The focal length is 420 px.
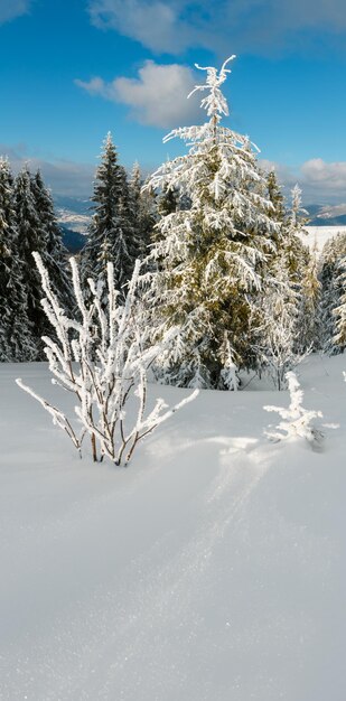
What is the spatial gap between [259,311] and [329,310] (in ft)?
101

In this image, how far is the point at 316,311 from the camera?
32.7 meters

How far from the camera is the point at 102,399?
335cm

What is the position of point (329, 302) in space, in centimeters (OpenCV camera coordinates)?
(1438, -436, 3894)

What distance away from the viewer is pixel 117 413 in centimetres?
351

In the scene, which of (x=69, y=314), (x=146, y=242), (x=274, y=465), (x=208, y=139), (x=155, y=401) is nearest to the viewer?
(x=274, y=465)

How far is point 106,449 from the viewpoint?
3312 millimetres

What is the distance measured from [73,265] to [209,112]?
6.75 meters

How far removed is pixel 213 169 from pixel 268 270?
248 cm

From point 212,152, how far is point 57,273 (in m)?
14.7

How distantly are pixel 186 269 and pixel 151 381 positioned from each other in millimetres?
3308

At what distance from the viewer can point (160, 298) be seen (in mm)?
9297

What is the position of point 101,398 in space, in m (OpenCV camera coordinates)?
(-0.57, 0.38, 3.39)

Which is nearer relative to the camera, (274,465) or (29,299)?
(274,465)

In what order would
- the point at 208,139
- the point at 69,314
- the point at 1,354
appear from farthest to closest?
1. the point at 69,314
2. the point at 1,354
3. the point at 208,139

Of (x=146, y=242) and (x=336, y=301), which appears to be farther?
(x=336, y=301)

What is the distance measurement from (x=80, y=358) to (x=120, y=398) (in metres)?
0.47

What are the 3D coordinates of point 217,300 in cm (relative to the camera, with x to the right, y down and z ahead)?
(91, -101, 864)

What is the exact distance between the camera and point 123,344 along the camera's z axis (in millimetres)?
3367

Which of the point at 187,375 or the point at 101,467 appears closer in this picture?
the point at 101,467

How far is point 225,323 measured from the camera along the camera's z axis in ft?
30.0

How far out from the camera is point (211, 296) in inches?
342

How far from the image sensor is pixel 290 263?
73.2 feet
